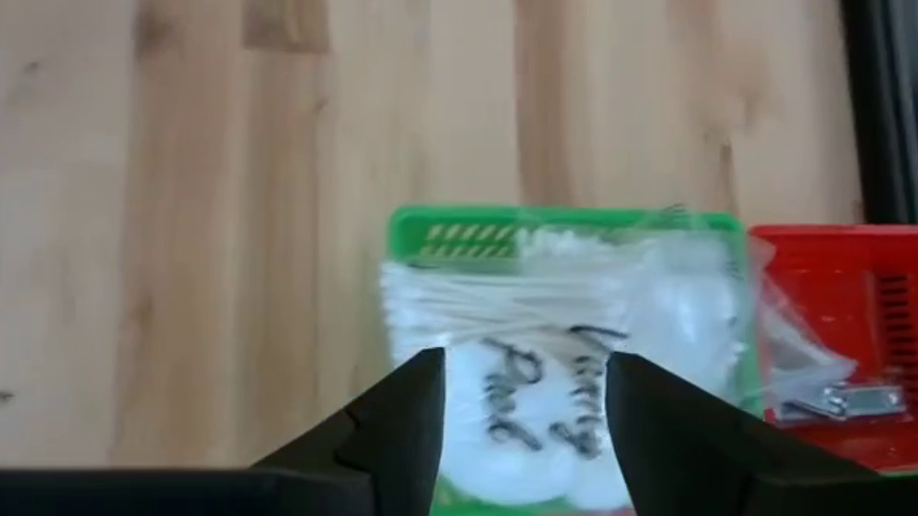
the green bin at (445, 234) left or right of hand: Left.
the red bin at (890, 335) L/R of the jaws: Right.
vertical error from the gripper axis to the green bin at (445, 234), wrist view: Up: 0.2 inches.
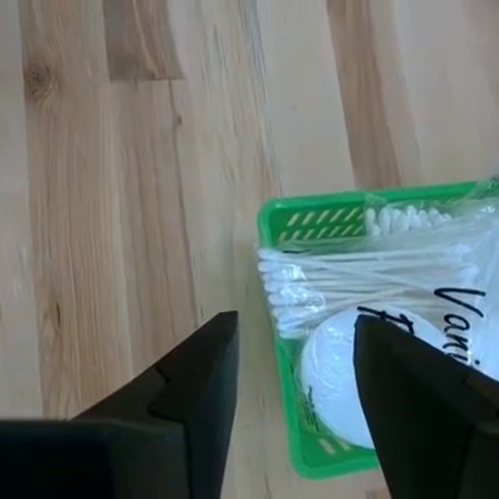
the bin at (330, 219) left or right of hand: Right.
